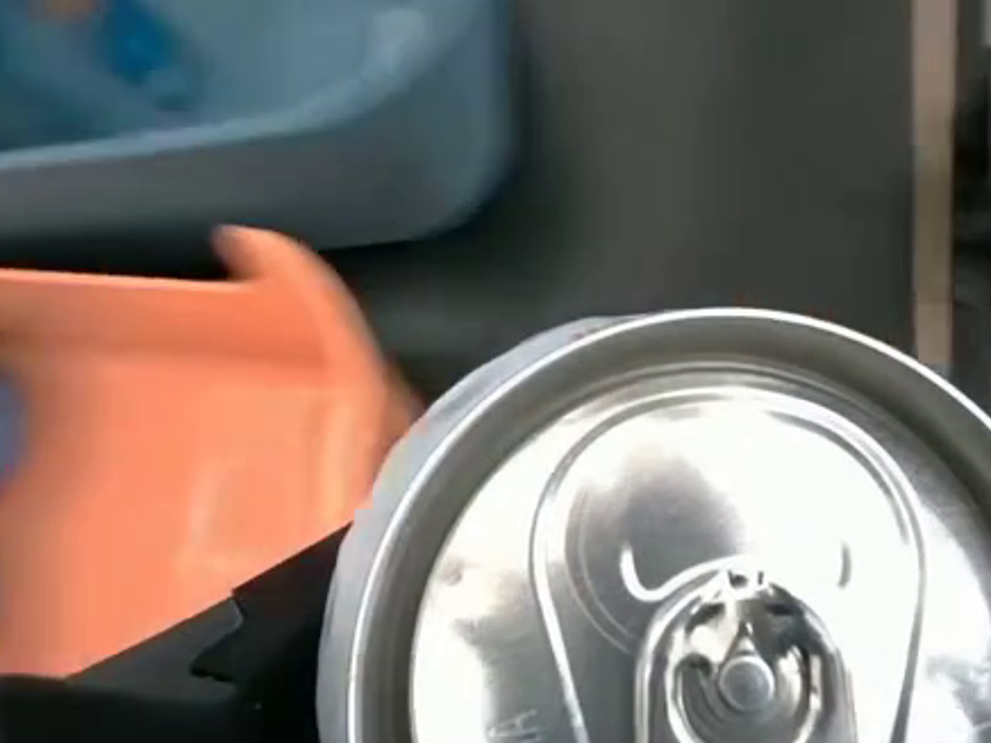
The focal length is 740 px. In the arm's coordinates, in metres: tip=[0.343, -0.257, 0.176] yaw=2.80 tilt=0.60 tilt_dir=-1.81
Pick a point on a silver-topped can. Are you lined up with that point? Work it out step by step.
Silver-topped can: at (719, 598)
Where the gripper would land, going straight down: (630, 544)
Offset right in the picture ≈ 0.006 m
Offset up in the picture ≈ -0.007 m
Picture right, in the arm's axes = (cos(yaw), sin(yaw)) = (cos(2.80), sin(2.80)) = (-0.942, 0.335)
Picture up, in the arm's axes = (-sin(yaw), cos(yaw)) = (-0.335, -0.942)
Move = offset right * picture right + offset up * picture up = 0.006 * (-0.942, 0.335) + (-0.007) * (-0.335, -0.942) = (-0.003, 0.009) m
Goal = tip + move = (0.343, -0.257) + (-0.003, 0.009) = (0.340, -0.248) m
Length of the move = sqrt((-0.003)^2 + 0.009^2) = 0.009 m
Lined up (within 0.02 m)? 0.009 < 0.02, so yes
